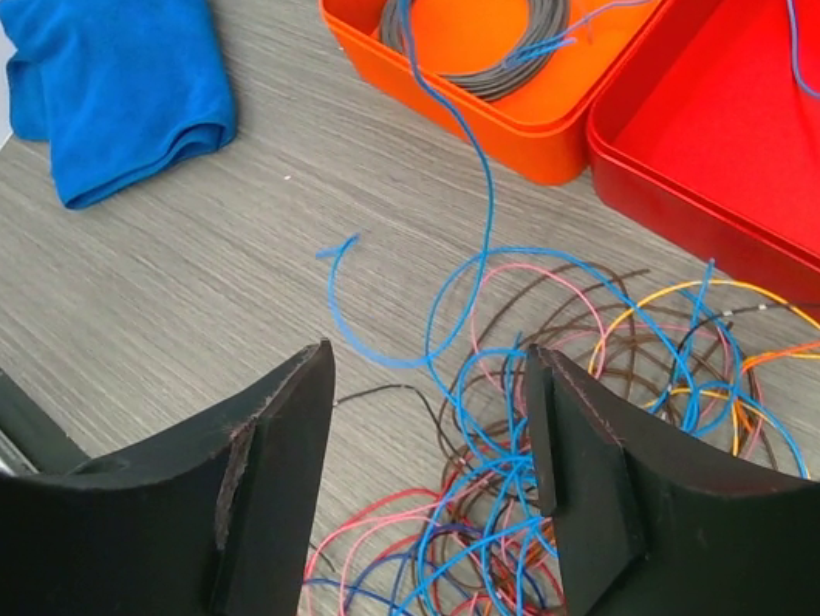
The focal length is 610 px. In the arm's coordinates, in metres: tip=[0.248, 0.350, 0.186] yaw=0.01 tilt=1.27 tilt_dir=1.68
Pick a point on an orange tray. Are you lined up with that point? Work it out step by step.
Orange tray: pixel (468, 19)
Spot straight below the gripper: (540, 451)
Offset right in the image ≈ -0.028 m
Offset up in the image ≈ 0.272 m
Image right, in the arm's axes = (cos(yaw), sin(yaw)) = (cos(0.01), sin(0.01)) = (1.000, 0.010)
Image up, in the arm's axes = (-sin(yaw), cos(yaw)) = (-0.010, 1.000)
Move = offset right * image right + offset up * image up = -0.028 * (1.000, 0.010) + 0.272 * (-0.010, 1.000) = (-0.031, 0.272) m
Goal = tip + move = (0.248, 0.350) + (-0.031, 0.272) = (0.217, 0.622) m
Distance to move = sqrt((-0.031)^2 + 0.272^2) = 0.274 m
Lined up (within 0.02 m)? 0.274 >= 0.02, so no
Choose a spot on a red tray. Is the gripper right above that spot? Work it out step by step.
Red tray: pixel (805, 192)
Spot straight below the gripper: (540, 451)
Offset right in the image ≈ 0.140 m
Offset up in the image ≈ 0.120 m
Image right, in the arm's axes = (cos(yaw), sin(yaw)) = (cos(0.01), sin(0.01)) = (1.000, 0.010)
Image up, in the arm's axes = (-sin(yaw), cos(yaw)) = (-0.010, 1.000)
Move = offset right * image right + offset up * image up = 0.140 * (1.000, 0.010) + 0.120 * (-0.010, 1.000) = (0.139, 0.121) m
Goal = tip + move = (0.248, 0.350) + (0.139, 0.121) = (0.387, 0.471) m
Distance to move = sqrt(0.139^2 + 0.121^2) = 0.184 m
Lined up (within 0.02 m)? 0.184 >= 0.02, so no
